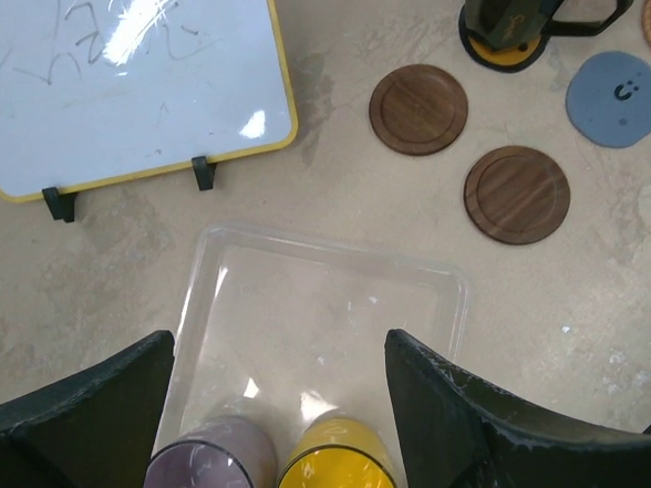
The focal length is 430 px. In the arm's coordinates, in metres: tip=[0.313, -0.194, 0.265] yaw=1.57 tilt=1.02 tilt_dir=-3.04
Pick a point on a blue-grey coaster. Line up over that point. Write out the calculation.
Blue-grey coaster: at (610, 89)
Spot straight below the gripper: (330, 343)
Error right in the picture: about 0.255 m
Error up in the picture: about 0.226 m
Picture right, in the arm's axes = (cos(yaw), sin(yaw)) = (cos(1.57), sin(1.57)) = (0.001, 1.000)
Picture up, in the arm's axes = (-sin(yaw), cos(yaw)) = (-1.000, 0.001)
Move = error right * picture right + error up * picture up = 0.255 * (0.001, 1.000) + 0.226 * (-1.000, 0.001) = (-0.226, 0.255) m
Goal = tip + move = (0.313, -0.194) + (-0.226, 0.255) = (0.087, 0.061) m
Length of the move = sqrt((-0.226)^2 + 0.255^2) = 0.341 m
Already lined up (within 0.02 m)? 0.341 >= 0.02, so no
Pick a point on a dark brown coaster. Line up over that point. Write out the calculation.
Dark brown coaster: at (419, 111)
Spot straight below the gripper: (330, 343)
Error right in the picture: about 0.085 m
Error up in the picture: about 0.213 m
Picture right, in the arm's axes = (cos(yaw), sin(yaw)) = (cos(1.57), sin(1.57)) = (0.001, 1.000)
Picture up, in the arm's axes = (-sin(yaw), cos(yaw)) = (-1.000, 0.001)
Move = error right * picture right + error up * picture up = 0.085 * (0.001, 1.000) + 0.213 * (-1.000, 0.001) = (-0.213, 0.085) m
Goal = tip + move = (0.313, -0.194) + (-0.213, 0.085) = (0.100, -0.109) m
Length of the move = sqrt((-0.213)^2 + 0.085^2) = 0.229 m
Already lined up (within 0.02 m)? 0.229 >= 0.02, so no
